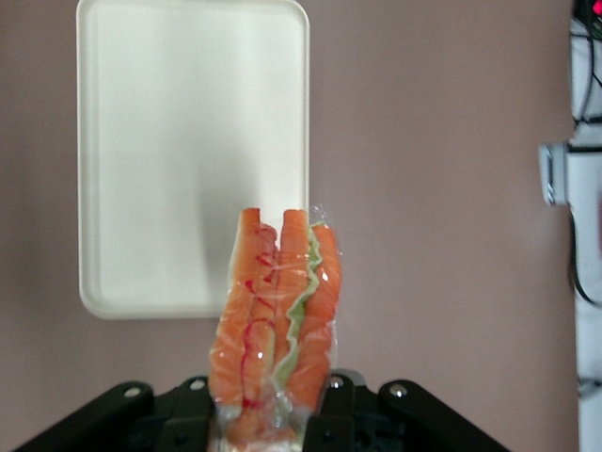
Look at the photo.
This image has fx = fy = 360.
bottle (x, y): No bottle in view.
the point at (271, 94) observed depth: 44.2 cm.
